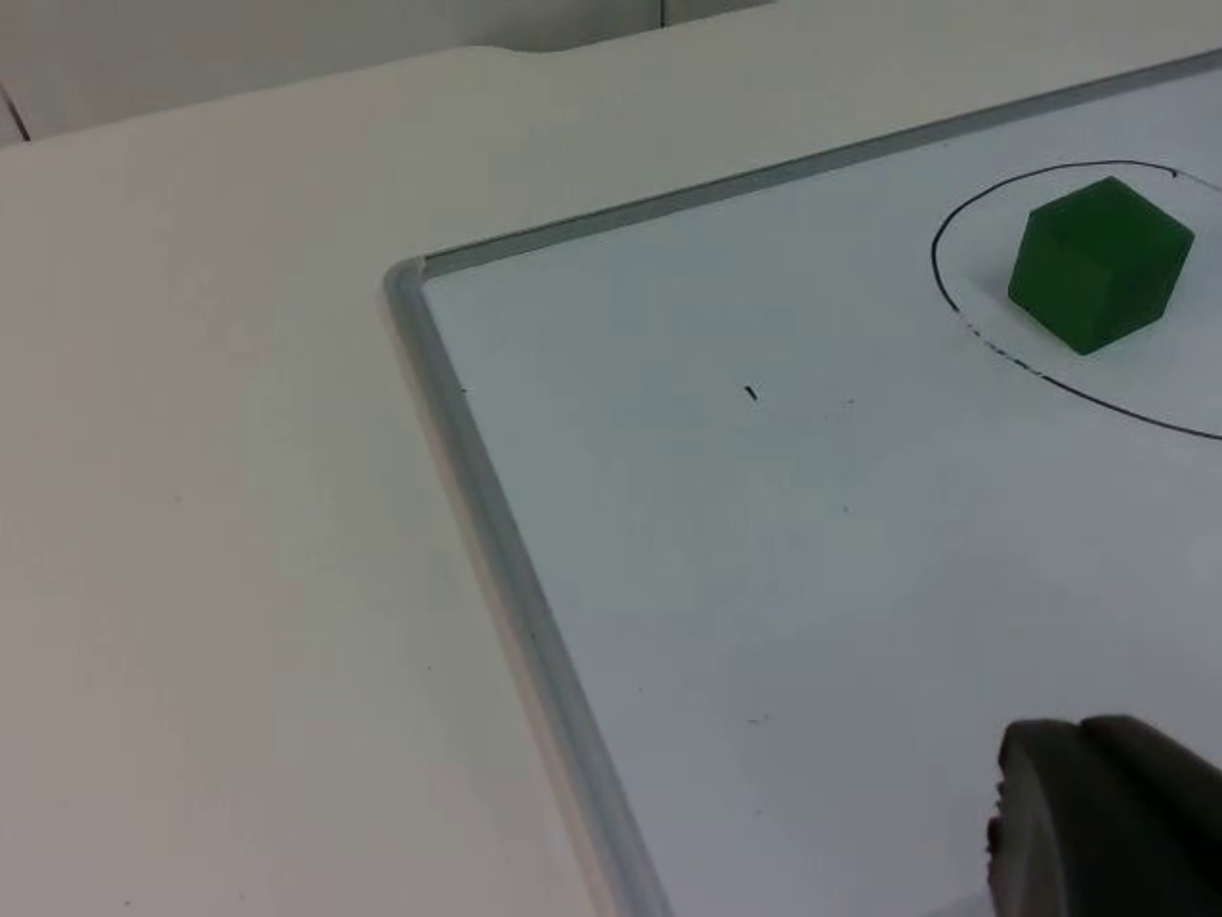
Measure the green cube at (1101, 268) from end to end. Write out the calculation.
True span ≈ 7.8 cm
Edges: (1029, 218), (1164, 312)
Span in the image = √((1164 − 1029)² + (312 − 218)²) = 165 px
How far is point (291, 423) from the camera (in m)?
0.53
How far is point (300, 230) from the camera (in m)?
0.62
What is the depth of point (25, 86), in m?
0.67
